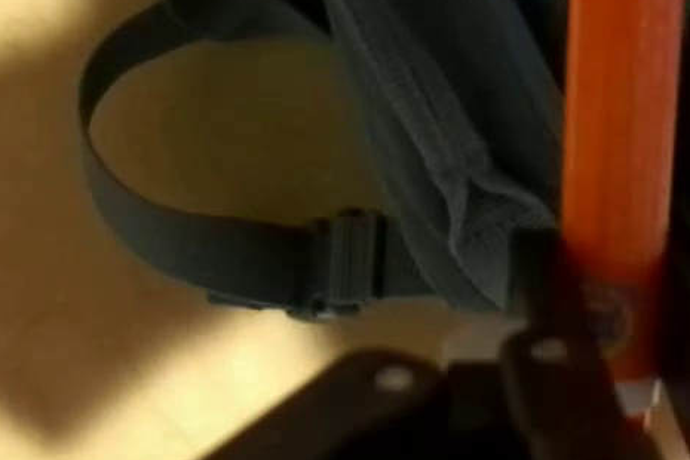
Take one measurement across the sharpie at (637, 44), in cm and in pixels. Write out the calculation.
Real size ≈ 1.6 cm
Opposite edges: (568, 40), (682, 48)
Size in the image = √((682 - 568)² + (48 - 40)²) = 114 px
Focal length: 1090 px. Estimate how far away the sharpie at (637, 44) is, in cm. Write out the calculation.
Distance = focal length · real size / size in the image = 1090 · 1.6 / 114 = 15.3 cm
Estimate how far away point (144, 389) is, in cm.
38.8
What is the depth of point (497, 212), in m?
0.237
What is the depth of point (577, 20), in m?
0.151
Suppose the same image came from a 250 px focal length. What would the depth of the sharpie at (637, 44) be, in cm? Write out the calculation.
Distance = focal length · real size / size in the image = 250 · 1.6 / 114 = 3.5 cm
